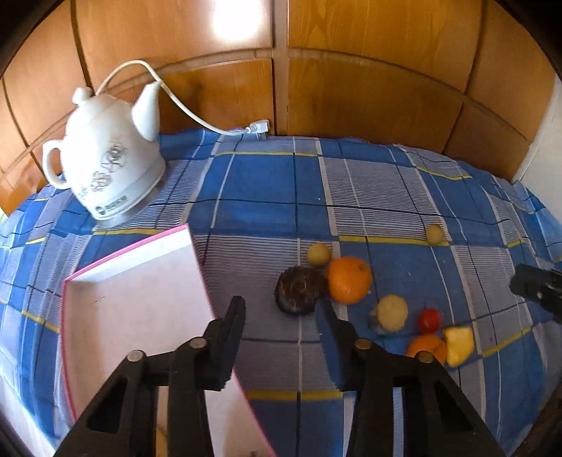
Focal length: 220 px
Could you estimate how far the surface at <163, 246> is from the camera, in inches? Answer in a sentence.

Seen from the camera, the surface at <163, 246> lies at a depth of 7.8 inches.

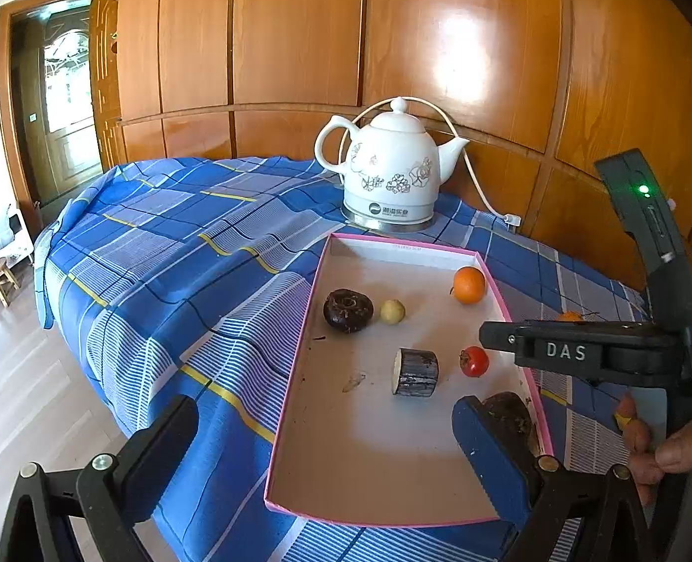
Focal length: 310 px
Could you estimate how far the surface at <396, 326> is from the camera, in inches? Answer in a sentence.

Seen from the camera, the surface at <396, 326> lies at a depth of 11.2 inches.

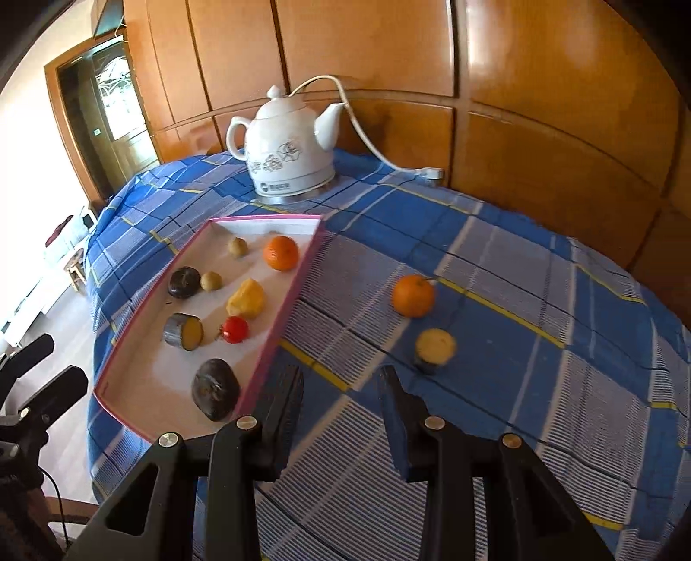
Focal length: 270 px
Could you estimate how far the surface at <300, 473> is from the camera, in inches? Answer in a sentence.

Seen from the camera, the surface at <300, 473> lies at a depth of 6.6 inches.

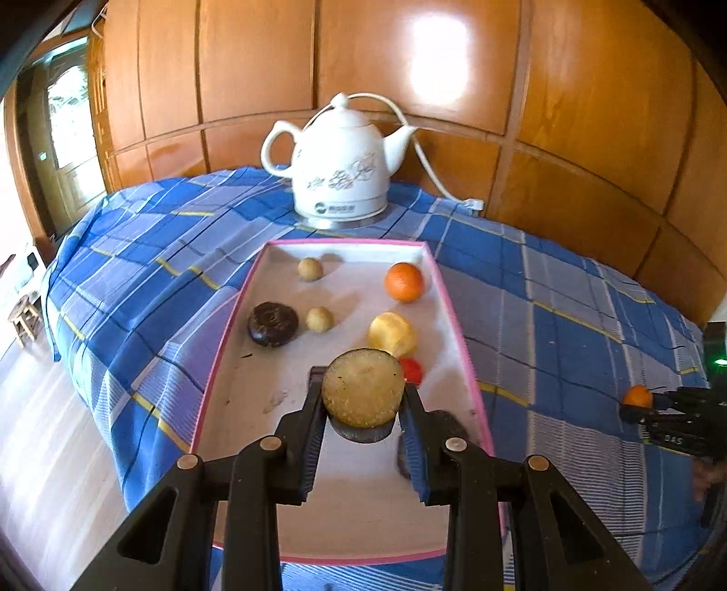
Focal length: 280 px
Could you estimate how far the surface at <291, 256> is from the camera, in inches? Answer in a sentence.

Seen from the camera, the surface at <291, 256> lies at a depth of 12.6 inches.

